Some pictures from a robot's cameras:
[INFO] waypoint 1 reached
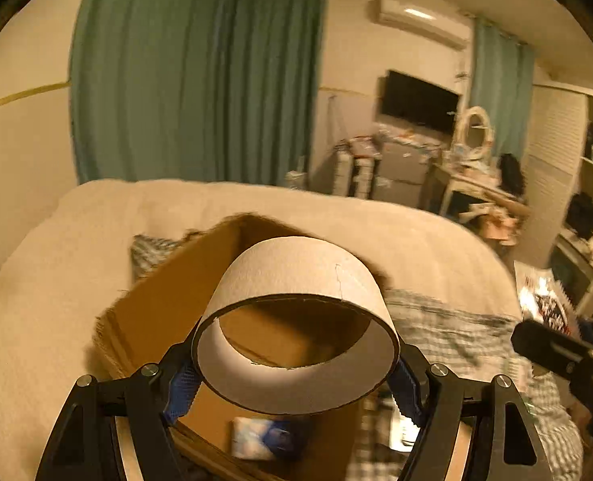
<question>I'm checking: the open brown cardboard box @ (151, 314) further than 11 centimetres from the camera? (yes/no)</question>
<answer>yes</answer>
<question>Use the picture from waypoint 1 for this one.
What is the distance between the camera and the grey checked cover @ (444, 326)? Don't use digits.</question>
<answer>thirty-eight centimetres</answer>
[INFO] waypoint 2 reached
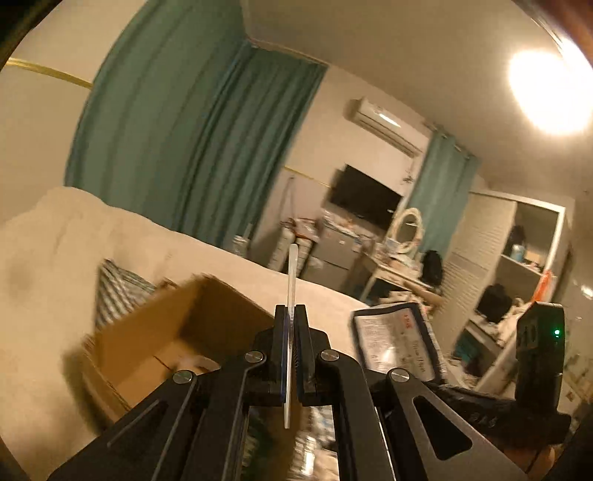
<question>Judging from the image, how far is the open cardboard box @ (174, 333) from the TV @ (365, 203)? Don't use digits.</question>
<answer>two hundred twenty-four centimetres</answer>
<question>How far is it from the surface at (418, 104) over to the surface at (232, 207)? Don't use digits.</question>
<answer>two hundred thirty-seven centimetres</answer>
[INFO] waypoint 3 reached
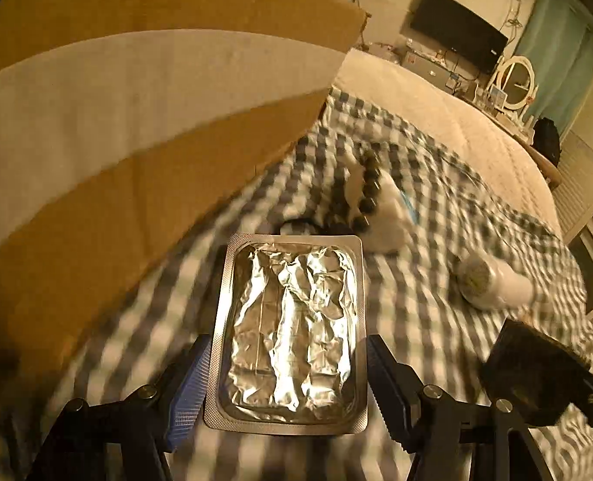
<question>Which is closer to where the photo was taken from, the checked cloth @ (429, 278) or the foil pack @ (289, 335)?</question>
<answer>the foil pack</answer>
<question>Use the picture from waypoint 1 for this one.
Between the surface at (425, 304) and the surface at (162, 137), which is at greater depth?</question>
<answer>the surface at (162, 137)</answer>
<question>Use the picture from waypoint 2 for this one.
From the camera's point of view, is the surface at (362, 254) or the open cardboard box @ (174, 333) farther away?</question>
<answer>the surface at (362, 254)</answer>
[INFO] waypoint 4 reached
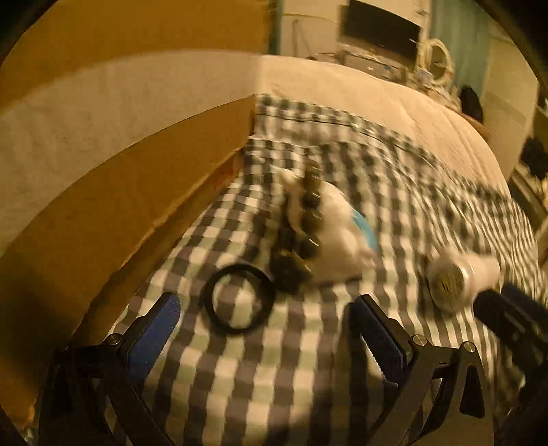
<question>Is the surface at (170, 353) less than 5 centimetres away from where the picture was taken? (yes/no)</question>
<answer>no</answer>
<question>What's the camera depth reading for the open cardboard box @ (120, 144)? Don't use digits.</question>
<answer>five centimetres</answer>
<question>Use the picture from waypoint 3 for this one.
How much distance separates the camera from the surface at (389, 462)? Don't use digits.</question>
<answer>nine centimetres</answer>
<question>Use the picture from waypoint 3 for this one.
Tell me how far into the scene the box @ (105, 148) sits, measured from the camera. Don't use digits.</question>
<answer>four centimetres</answer>
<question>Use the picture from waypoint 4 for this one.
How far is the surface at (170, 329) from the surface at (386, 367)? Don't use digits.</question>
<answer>ten centimetres</answer>
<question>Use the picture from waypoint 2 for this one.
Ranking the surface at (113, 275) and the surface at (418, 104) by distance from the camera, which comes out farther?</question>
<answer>the surface at (418, 104)</answer>
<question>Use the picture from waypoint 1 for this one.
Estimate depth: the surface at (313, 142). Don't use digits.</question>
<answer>two hundred eight centimetres</answer>
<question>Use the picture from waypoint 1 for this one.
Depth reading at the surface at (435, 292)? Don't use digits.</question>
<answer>forty-four centimetres</answer>
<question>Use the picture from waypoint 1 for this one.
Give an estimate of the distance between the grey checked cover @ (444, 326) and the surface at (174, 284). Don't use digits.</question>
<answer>forty-four centimetres</answer>
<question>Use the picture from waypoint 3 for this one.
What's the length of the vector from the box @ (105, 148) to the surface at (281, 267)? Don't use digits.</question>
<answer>nine centimetres</answer>
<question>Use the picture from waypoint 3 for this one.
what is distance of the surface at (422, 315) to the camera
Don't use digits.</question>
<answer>fifteen centimetres</answer>
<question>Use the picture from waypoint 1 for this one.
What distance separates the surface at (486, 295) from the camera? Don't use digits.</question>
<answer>forty-three centimetres</answer>
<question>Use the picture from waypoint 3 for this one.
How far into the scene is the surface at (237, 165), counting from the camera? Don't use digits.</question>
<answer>twelve centimetres</answer>
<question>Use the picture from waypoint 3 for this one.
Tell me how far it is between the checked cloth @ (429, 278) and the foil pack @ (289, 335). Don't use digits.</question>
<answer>thirteen centimetres</answer>
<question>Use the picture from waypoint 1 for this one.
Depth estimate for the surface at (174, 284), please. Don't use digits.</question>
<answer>twenty-five centimetres</answer>
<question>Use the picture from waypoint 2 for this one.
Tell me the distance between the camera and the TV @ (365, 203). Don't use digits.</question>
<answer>two hundred twenty-five centimetres</answer>
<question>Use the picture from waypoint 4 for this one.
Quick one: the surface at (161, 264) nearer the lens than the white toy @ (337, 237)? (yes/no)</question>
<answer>no</answer>
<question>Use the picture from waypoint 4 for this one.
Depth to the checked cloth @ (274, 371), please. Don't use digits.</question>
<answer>eight centimetres</answer>
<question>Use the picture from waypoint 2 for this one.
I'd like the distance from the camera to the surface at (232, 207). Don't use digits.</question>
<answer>two hundred twenty-eight centimetres</answer>
